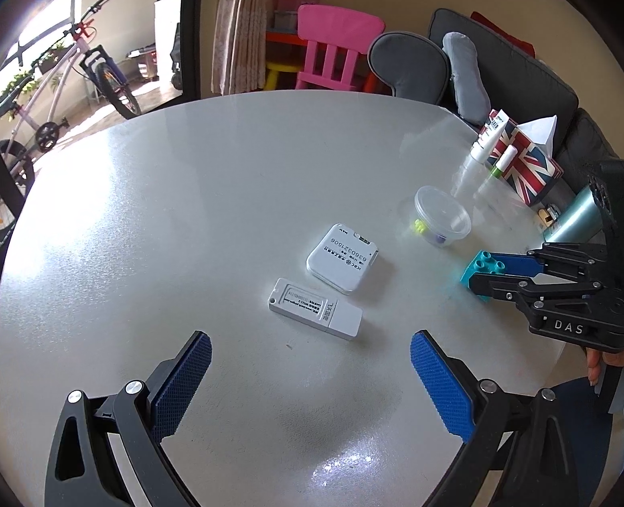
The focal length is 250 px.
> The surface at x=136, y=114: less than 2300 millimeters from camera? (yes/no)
yes
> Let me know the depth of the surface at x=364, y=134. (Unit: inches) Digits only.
11.6
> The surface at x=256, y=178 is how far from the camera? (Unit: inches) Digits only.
8.4
